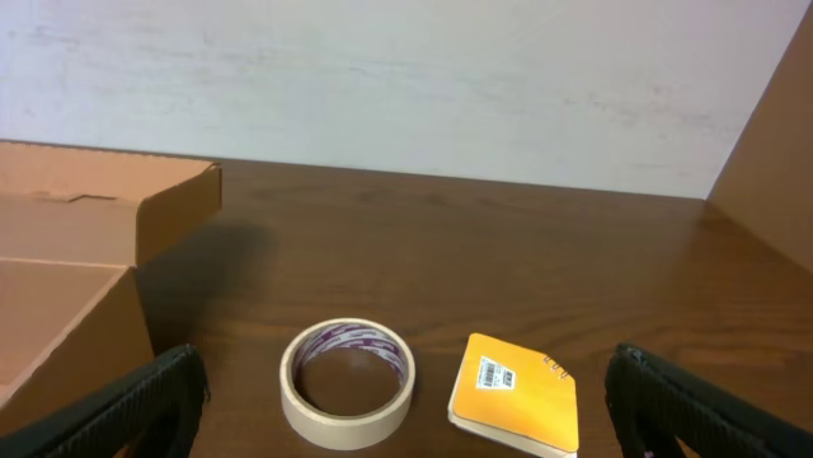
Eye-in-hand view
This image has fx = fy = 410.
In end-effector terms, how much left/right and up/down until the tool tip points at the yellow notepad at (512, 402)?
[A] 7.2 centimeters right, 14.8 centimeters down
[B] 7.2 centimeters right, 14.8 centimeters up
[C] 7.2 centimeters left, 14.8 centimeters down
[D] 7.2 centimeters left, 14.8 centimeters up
A

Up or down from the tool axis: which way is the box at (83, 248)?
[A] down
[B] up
A

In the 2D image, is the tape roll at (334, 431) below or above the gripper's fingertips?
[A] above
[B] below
B

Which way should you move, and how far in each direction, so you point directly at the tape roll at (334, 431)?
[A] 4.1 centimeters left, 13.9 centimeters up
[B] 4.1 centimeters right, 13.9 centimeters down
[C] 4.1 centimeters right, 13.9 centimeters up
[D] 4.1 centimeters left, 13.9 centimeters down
D

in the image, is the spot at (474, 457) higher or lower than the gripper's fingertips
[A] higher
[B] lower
B

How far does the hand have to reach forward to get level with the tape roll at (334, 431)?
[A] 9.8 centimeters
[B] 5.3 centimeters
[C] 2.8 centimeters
A

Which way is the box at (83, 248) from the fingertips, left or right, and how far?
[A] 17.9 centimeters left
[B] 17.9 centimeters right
A

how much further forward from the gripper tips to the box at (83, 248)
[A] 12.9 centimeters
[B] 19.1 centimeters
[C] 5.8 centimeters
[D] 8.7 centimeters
A

